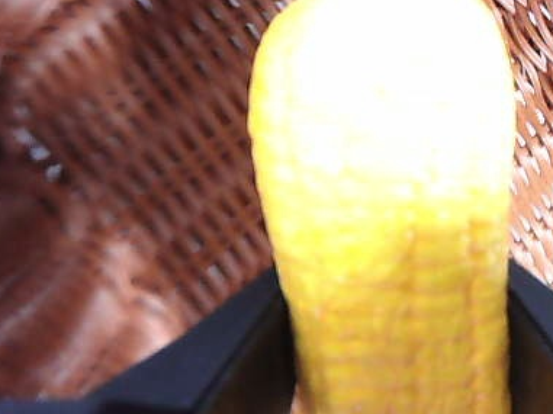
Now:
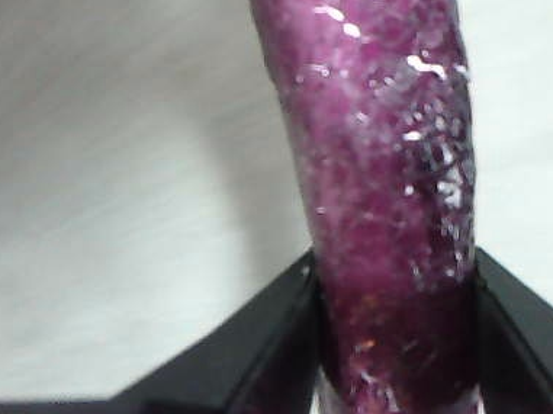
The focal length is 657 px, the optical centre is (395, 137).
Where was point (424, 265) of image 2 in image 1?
moved
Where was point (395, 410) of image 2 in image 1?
moved
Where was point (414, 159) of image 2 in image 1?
moved
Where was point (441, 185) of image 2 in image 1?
moved
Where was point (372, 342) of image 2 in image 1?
moved
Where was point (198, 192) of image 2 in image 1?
out of view
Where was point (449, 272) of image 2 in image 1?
moved
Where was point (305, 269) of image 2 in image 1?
on the gripper
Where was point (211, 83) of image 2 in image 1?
out of view
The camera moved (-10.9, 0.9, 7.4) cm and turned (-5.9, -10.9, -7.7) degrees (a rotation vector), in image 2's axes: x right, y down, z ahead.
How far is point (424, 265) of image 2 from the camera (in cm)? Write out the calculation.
Same point in image 1: it moved, so can't triangulate
Estimated depth ~ 10.2 cm
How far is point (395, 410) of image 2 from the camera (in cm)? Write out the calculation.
Same point in image 1: it moved, so can't triangulate
Estimated depth ~ 10.8 cm
